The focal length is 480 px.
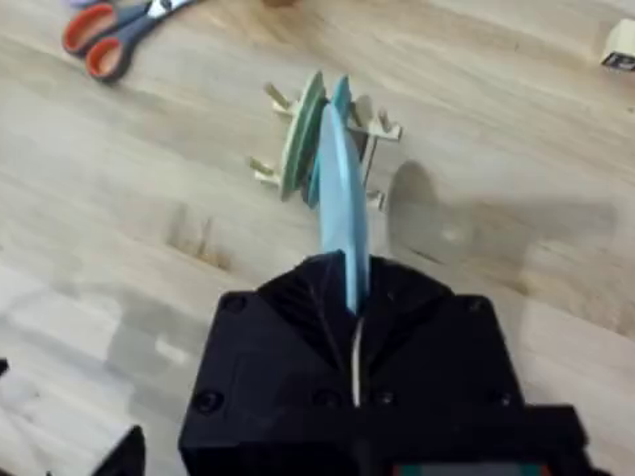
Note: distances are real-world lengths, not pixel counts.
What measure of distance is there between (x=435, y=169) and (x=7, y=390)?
19.87 inches

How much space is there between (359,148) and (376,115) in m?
0.036

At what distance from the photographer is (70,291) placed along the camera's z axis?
529 millimetres

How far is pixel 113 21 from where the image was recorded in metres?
0.515

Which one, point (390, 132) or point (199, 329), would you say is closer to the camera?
point (390, 132)

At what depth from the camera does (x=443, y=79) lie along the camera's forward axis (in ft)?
1.490

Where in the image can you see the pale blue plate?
(344,198)

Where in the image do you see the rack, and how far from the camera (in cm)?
[385, 130], 44.9 cm

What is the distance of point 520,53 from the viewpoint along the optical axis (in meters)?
0.440

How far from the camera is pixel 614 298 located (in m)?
0.418

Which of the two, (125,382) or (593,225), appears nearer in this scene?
(593,225)

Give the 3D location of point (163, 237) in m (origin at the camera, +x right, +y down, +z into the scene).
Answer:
(-0.157, -0.001, 0.509)

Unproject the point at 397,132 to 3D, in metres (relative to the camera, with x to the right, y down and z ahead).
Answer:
(0.075, -0.099, 0.449)

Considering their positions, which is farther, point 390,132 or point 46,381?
point 46,381

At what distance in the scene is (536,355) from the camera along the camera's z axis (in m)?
0.431

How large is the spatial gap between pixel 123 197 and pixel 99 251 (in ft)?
0.204

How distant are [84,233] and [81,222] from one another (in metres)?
0.012

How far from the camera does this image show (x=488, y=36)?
44.6 centimetres

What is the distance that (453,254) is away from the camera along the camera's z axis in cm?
44.9
